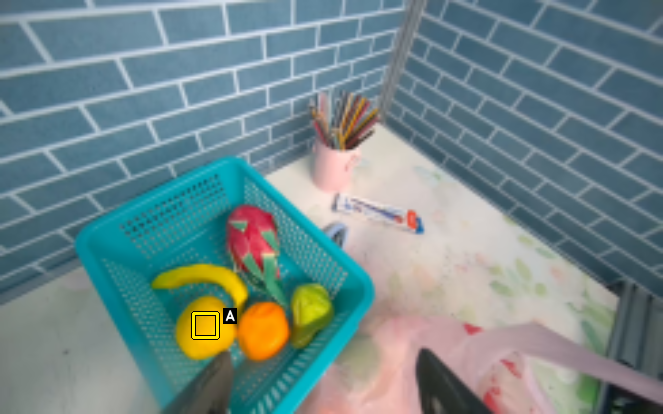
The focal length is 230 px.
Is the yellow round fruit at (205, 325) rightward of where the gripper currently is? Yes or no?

no

